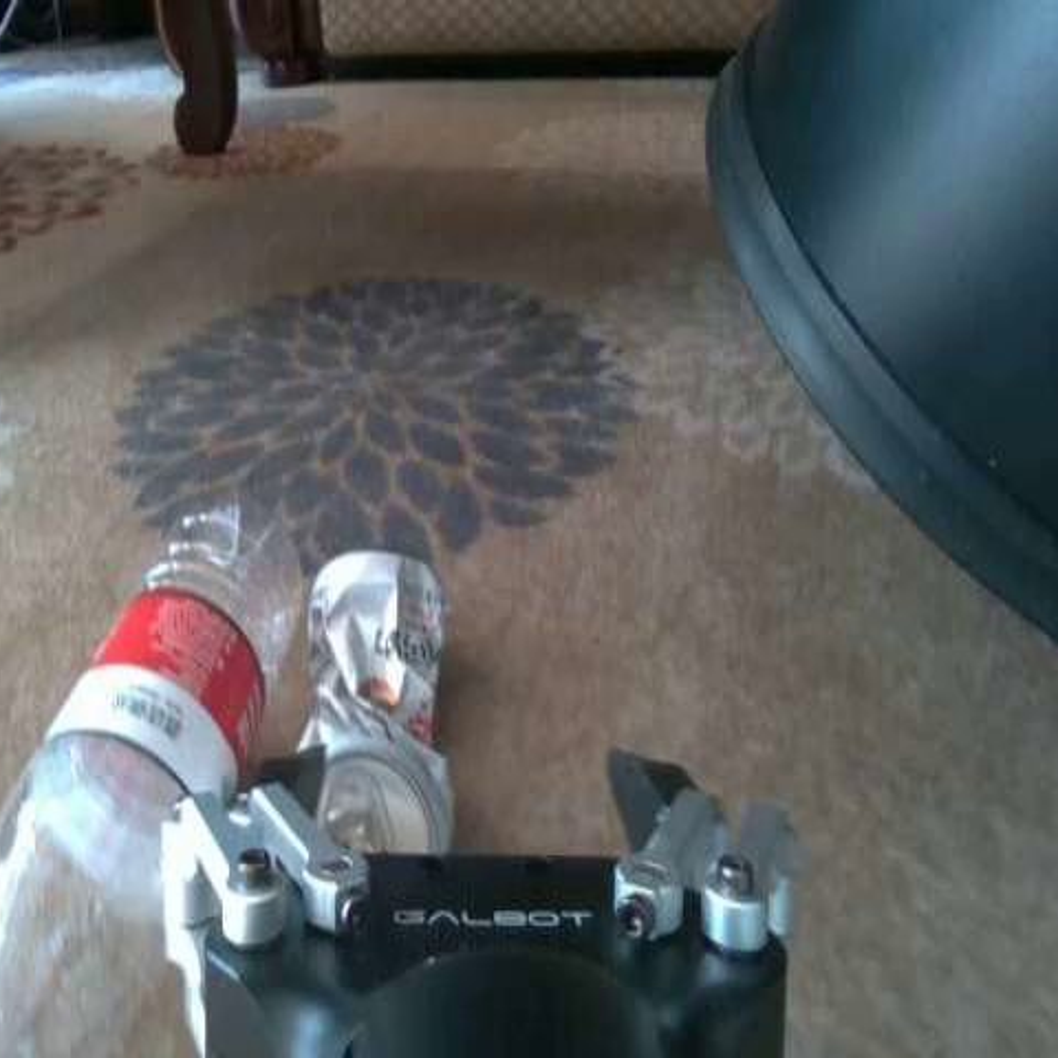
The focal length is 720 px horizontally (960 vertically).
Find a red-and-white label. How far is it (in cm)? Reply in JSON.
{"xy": [175, 684], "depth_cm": 23.4}
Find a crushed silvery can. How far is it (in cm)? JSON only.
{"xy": [375, 611], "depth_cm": 28.4}
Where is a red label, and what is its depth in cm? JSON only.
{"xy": [170, 633], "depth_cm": 24.6}
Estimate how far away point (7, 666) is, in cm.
34.3
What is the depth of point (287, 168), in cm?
99.6
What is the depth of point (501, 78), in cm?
142.9
